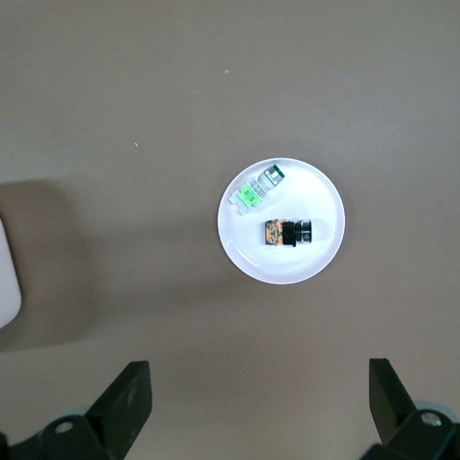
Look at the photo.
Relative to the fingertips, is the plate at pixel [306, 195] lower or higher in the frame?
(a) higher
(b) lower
(a)

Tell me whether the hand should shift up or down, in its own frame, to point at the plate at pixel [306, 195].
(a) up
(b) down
(a)

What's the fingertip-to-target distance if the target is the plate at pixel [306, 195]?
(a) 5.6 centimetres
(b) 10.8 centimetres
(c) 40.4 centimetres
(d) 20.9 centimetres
(c)

